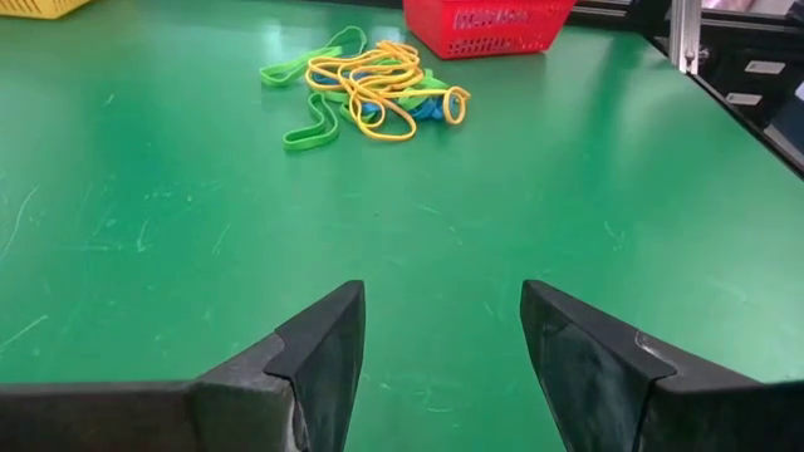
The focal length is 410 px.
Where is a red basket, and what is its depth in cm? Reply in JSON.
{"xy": [467, 29], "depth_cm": 36.5}
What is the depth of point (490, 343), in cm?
17.1
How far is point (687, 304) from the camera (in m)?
0.20
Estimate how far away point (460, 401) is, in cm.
15.3
